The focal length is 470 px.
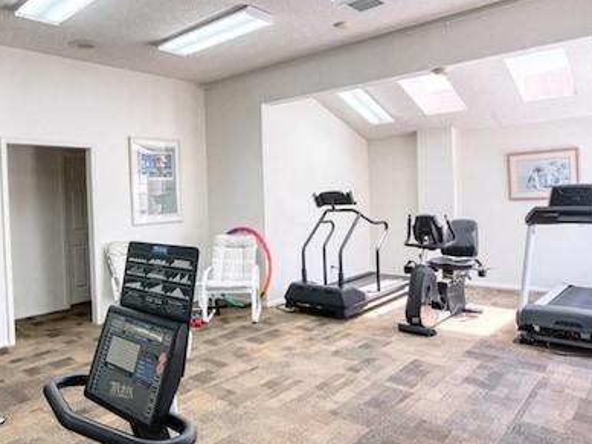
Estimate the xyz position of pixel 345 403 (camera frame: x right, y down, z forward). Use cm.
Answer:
(32, 123, 333)

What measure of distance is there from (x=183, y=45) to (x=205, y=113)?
1.87 meters

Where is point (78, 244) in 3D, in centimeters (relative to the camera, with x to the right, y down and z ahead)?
(-289, 30, 605)

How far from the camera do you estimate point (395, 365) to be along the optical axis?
407 cm

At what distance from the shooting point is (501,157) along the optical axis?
7.03 meters

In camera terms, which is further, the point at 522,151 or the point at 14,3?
the point at 522,151

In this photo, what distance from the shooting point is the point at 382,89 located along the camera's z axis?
6560 mm

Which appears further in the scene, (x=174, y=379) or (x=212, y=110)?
(x=212, y=110)

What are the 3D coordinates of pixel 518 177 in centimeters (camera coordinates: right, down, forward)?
(304, -63, 691)

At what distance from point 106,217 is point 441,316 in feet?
13.0

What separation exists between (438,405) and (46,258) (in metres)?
4.82

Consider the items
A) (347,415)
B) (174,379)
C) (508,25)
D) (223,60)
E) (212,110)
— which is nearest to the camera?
(174,379)

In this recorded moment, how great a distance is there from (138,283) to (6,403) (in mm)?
2673

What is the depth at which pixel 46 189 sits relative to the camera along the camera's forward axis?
5.68m

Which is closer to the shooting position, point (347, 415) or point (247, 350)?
point (347, 415)

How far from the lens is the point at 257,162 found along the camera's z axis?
5.94m

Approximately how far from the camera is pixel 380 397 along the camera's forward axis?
3.44 meters

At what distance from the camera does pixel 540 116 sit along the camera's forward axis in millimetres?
6549

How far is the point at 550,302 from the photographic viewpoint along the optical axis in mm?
5245

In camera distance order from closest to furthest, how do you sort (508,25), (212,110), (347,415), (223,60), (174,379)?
1. (174,379)
2. (347,415)
3. (508,25)
4. (223,60)
5. (212,110)

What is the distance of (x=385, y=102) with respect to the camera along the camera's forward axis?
6.90 m

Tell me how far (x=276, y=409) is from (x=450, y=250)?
3.68 m

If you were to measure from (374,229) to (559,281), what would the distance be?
2863 mm
